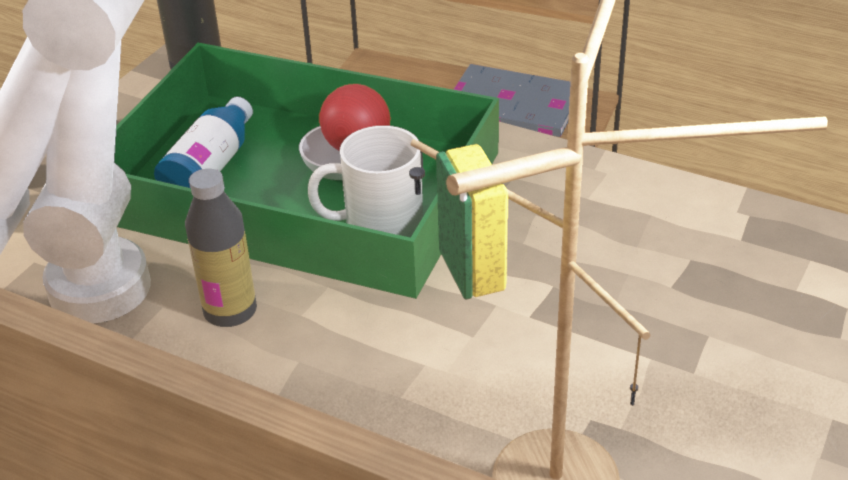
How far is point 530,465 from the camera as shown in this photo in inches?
40.89

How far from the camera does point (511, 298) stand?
1218mm

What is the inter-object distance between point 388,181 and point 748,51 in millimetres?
2260

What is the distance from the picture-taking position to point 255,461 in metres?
0.565

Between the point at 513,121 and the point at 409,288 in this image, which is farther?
the point at 513,121

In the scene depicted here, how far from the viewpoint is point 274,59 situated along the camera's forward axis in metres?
1.434

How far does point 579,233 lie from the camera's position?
50.82 inches

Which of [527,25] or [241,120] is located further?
[527,25]

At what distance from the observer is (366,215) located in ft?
4.073

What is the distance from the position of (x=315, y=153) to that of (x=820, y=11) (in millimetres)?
2398

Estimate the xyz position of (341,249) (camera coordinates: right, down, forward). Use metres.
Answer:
(-0.082, 0.009, 1.216)

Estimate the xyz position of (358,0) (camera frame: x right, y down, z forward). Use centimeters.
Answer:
(-18.8, -68.8, 351.4)

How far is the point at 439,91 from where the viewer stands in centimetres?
137.5

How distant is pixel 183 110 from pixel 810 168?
182.2 centimetres

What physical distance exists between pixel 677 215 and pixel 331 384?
42.7cm

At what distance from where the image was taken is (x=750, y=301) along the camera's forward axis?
120.3cm
